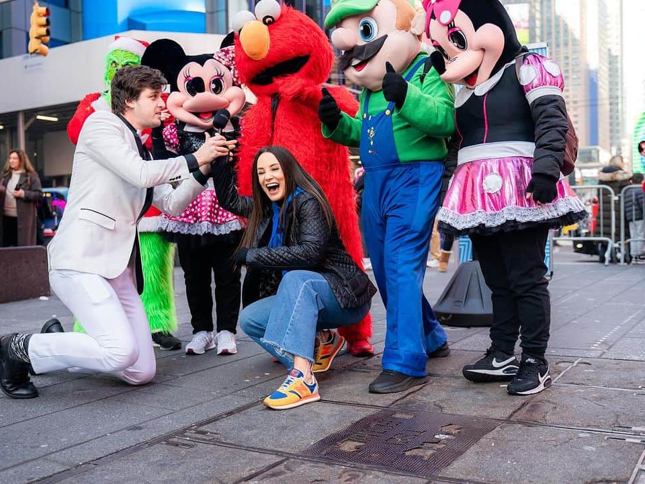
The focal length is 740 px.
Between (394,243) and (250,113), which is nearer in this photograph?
(394,243)

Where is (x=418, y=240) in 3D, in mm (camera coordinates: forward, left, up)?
(3782, -490, 9)

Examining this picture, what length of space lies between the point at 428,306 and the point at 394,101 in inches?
54.3

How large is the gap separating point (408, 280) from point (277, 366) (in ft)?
3.45

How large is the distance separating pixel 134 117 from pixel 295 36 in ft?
3.34

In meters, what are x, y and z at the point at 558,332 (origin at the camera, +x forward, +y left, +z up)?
(5.18, -1.65, -0.63)

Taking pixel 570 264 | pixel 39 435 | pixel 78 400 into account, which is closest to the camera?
pixel 39 435

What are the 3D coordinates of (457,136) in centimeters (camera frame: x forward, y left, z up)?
(382, -70, 54)

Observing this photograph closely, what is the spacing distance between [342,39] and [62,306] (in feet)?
16.3

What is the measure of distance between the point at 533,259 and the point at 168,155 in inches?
95.5

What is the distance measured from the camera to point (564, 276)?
9534mm

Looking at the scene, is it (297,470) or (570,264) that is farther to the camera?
(570,264)

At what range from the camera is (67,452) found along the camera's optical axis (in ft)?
9.39

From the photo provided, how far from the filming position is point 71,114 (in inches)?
754

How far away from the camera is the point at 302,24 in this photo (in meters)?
4.33

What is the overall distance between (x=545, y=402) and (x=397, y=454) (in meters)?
0.94

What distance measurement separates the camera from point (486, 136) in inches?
140

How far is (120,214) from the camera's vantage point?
3.88 metres

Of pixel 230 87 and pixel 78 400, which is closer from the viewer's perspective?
pixel 78 400

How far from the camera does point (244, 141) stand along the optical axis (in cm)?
444

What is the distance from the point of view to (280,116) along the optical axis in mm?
4301

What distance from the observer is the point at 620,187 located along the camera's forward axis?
13028mm

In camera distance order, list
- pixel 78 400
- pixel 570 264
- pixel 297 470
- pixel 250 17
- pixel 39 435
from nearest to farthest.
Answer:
1. pixel 297 470
2. pixel 39 435
3. pixel 78 400
4. pixel 250 17
5. pixel 570 264
